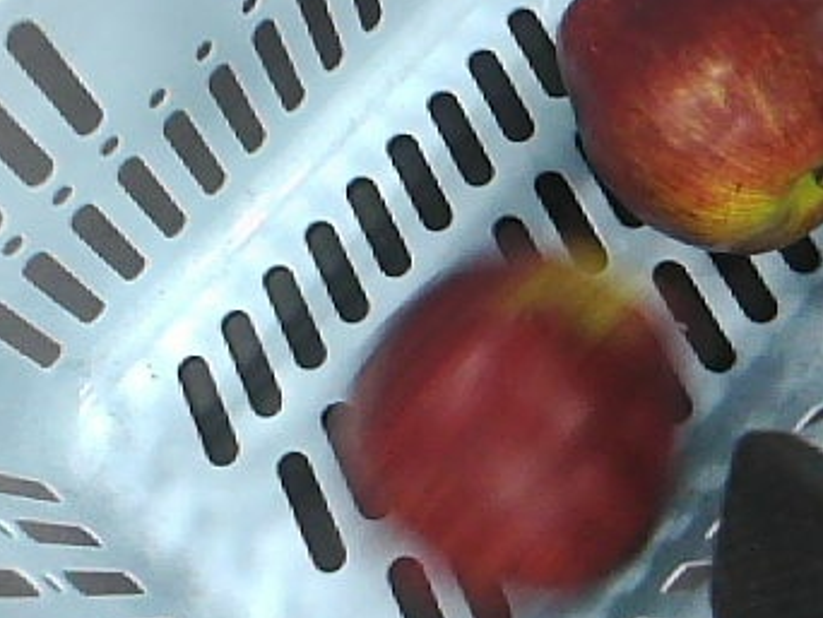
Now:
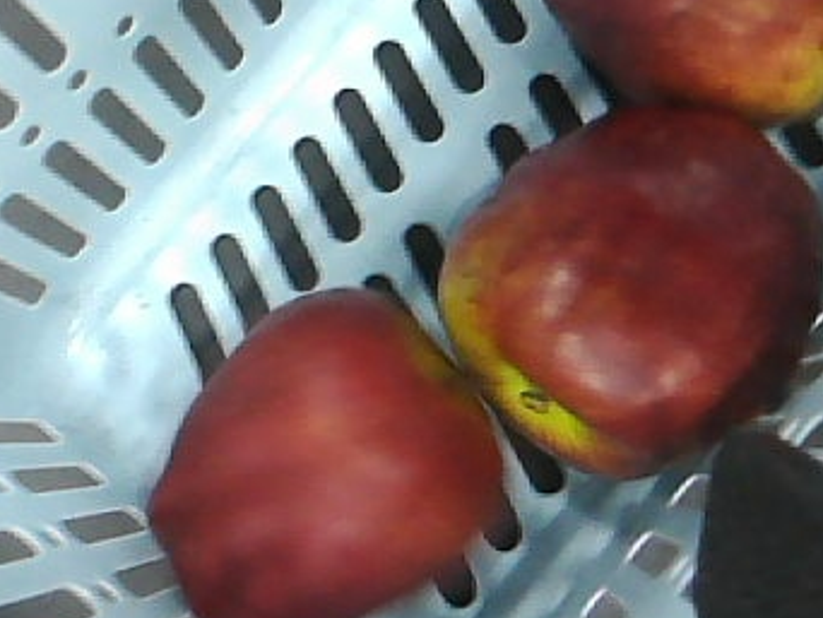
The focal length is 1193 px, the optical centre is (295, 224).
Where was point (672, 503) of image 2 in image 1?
[666, 588]
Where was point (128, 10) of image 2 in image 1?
[162, 84]
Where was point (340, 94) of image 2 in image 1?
[354, 182]
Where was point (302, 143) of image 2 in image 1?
[315, 226]
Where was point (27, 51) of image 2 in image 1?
[67, 113]
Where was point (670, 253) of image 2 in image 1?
moved
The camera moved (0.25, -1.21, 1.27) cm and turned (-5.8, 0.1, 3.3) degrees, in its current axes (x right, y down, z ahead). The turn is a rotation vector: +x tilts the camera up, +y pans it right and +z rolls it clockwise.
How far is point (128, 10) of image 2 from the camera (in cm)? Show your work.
Same point in image 1: (162, 84)
Lens distortion: small
Without the rotation = (162, 84) rotated by (5.8, -0.1, -3.3) degrees = (146, -32)
Shift in y = -32 - 10 = -42 px
Pixels from centre = -32 - 224 = -256 px
Depth = (focal length × move down - pixels from centre × move ahead) / shift = (1193 × (-1.21) - (-256) × 1.27) / (-42) = (-1443.53 - (-325.12)) / (-42) = -1118.41 / (-42) = 26.6 cm
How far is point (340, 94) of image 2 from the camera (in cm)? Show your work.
Same point in image 1: (354, 182)
Lens distortion: small
Without the rotation = (354, 182) rotated by (5.8, -0.1, -3.3) degrees = (346, 57)
Shift in y = 57 - 94 = -37 px
Pixels from centre = 57 - 224 = -167 px
Depth = (focal length × move down - pixels from centre × move ahead) / shift = (1193 × (-1.21) - (-167) × 1.27) / (-37) = (-1443.53 - (-212.09)) / (-37) = -1231.44 / (-37) = 33.3 cm
